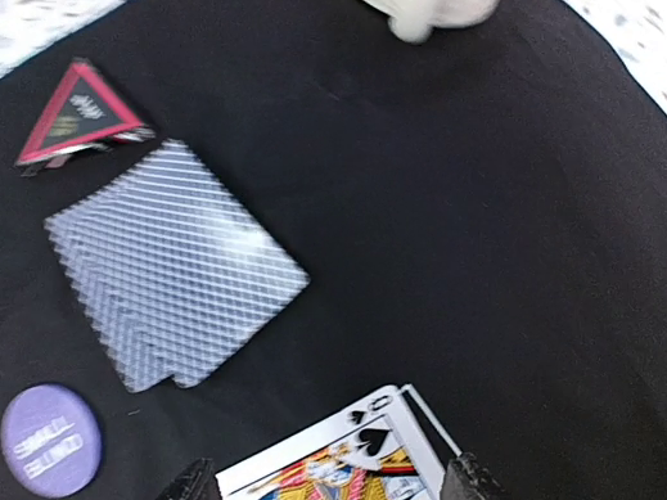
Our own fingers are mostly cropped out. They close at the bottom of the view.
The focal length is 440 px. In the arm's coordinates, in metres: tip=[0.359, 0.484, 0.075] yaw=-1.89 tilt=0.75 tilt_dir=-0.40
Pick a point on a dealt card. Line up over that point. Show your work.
Dealt card: at (342, 494)
Going straight down, the gripper lands at: (318, 446)
Gap right in the picture ≈ 0.008 m
Gap up in the picture ≈ -0.019 m
Picture right, in the arm's axes = (cos(yaw), sin(yaw)) = (cos(-1.89), sin(-1.89)) = (-0.314, -0.949)
Picture up, in the arm's axes = (-sin(yaw), cos(yaw)) = (0.949, -0.314)
Move = gap right × picture right + gap up × picture up = 0.008 × (-0.314, -0.949) + (-0.019) × (0.949, -0.314) = (-0.021, -0.002) m
Goal = tip + move = (0.359, 0.484) + (-0.021, -0.002) = (0.338, 0.482) m
Length of the move = √((-0.021)² + (-0.002)²) = 0.021 m
Lined up to begin with (within 0.02 m)? 0.021 ≥ 0.02, so no
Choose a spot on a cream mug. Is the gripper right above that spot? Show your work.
Cream mug: at (422, 0)
Going straight down, the gripper lands at: (318, 446)
Gap right in the picture ≈ 0.044 m
Gap up in the picture ≈ 0.178 m
Picture right, in the arm's axes = (cos(yaw), sin(yaw)) = (cos(-1.89), sin(-1.89)) = (-0.314, -0.949)
Picture up, in the arm's axes = (-sin(yaw), cos(yaw)) = (0.949, -0.314)
Move = gap right × picture right + gap up × picture up = 0.044 × (-0.314, -0.949) + 0.178 × (0.949, -0.314) = (0.155, -0.098) m
Goal = tip + move = (0.359, 0.484) + (0.155, -0.098) = (0.514, 0.386) m
Length of the move = √(0.155² + (-0.098)²) = 0.183 m
Lined up (within 0.02 m)? 0.183 ≥ 0.02, so no
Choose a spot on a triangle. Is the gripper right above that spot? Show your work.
Triangle: at (85, 115)
Going straight down, the gripper lands at: (318, 446)
Gap right in the picture ≈ -0.111 m
Gap up in the picture ≈ 0.142 m
Picture right, in the arm's axes = (cos(yaw), sin(yaw)) = (cos(-1.89), sin(-1.89)) = (-0.314, -0.949)
Picture up, in the arm's axes = (-sin(yaw), cos(yaw)) = (0.949, -0.314)
Move = gap right × picture right + gap up × picture up = -0.111 × (-0.314, -0.949) + 0.142 × (0.949, -0.314) = (0.170, 0.061) m
Goal = tip + move = (0.359, 0.484) + (0.170, 0.061) = (0.529, 0.545) m
Length of the move = √(0.170² + 0.061²) = 0.181 m
Lined up (within 0.02 m)? 0.181 ≥ 0.02, so no
